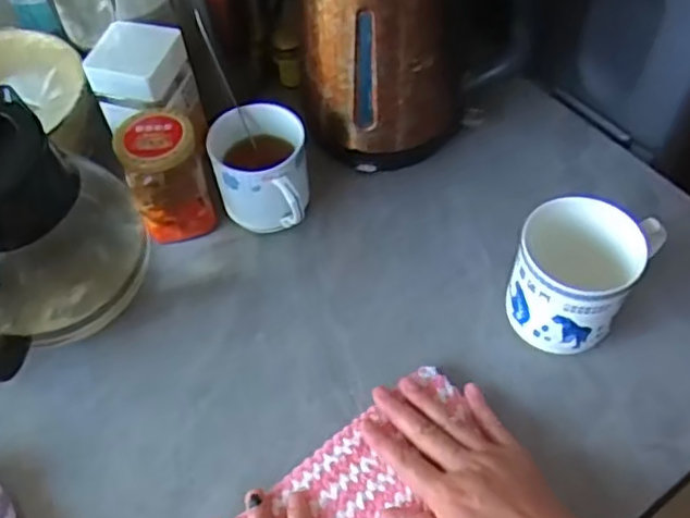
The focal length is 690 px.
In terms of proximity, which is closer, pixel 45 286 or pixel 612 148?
pixel 45 286

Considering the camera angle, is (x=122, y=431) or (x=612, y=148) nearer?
(x=122, y=431)

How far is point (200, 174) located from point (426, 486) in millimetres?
305

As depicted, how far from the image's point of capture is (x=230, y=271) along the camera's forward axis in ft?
1.957

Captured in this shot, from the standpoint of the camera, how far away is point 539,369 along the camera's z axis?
0.538 meters

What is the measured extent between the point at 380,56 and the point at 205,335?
10.50 inches

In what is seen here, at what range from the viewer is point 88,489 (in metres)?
0.491

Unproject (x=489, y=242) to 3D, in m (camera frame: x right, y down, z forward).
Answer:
(0.127, -0.015, 0.606)

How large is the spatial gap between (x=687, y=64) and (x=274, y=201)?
1.174 ft

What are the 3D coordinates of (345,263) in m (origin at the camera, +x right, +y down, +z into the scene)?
(0.000, 0.004, 0.599)

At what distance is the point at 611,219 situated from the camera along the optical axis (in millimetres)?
483

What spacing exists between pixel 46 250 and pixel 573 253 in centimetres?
38.5

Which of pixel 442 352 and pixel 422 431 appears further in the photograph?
pixel 442 352

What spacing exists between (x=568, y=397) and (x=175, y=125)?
0.373 m

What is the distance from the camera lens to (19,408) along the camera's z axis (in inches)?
20.89

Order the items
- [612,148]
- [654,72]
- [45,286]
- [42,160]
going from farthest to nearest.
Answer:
[612,148] > [654,72] > [45,286] > [42,160]

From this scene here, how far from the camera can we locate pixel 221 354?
555 mm

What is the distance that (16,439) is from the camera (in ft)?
1.692

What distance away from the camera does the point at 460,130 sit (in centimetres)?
66.5

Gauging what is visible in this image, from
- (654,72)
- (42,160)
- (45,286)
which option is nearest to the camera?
(42,160)

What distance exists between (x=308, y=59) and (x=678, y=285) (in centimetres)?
36.0

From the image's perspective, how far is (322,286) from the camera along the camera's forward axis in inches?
23.09

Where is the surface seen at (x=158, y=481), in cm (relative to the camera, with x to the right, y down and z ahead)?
(-13.3, 15.9, 49.2)
